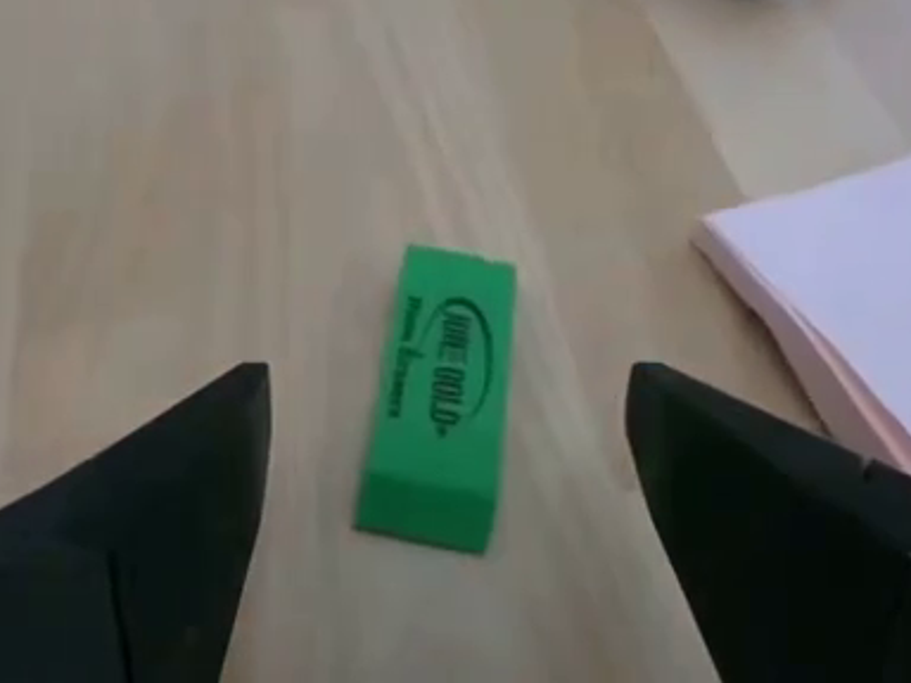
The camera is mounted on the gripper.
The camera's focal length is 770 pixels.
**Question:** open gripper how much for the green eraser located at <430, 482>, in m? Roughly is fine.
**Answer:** Probably around 0.02 m.

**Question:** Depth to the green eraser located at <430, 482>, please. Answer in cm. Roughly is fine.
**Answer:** Around 11 cm.

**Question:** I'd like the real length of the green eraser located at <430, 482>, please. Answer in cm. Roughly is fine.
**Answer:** It measures roughly 5 cm.

